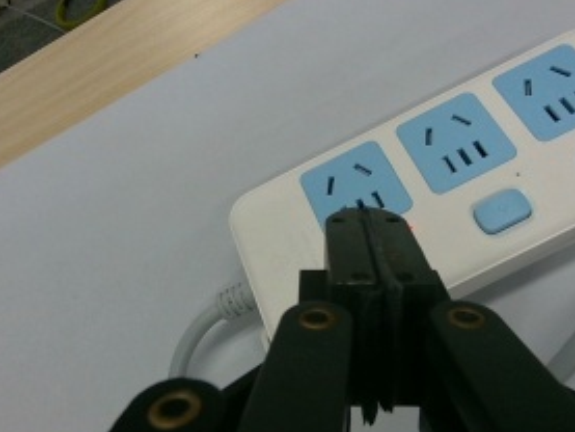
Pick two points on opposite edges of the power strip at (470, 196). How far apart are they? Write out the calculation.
Real size ≈ 7.2 cm
Edges: (424, 103), (508, 272)
Size in the image = √((508 − 424)² + (272 − 103)²) = 189 px
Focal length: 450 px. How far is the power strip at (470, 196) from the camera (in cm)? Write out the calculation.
Distance from the camera = focal length × real size / size in the image = 450 × 7.2 / 189 = 17.1 cm
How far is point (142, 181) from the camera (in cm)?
22.8
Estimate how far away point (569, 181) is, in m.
0.152
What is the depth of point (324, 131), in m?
0.216
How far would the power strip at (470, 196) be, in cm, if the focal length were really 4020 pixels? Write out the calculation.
Distance from the camera = focal length × real size / size in the image = 4020 × 7.2 / 189 = 153.1 cm
